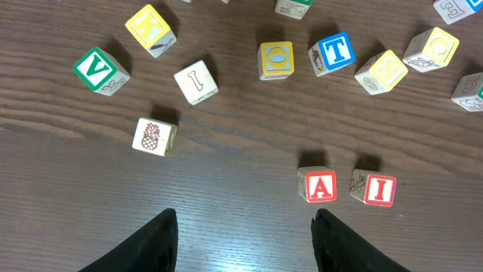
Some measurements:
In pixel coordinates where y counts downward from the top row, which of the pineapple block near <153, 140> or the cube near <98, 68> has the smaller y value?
The cube.
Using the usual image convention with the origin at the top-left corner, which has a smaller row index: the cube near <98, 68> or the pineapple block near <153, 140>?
The cube.
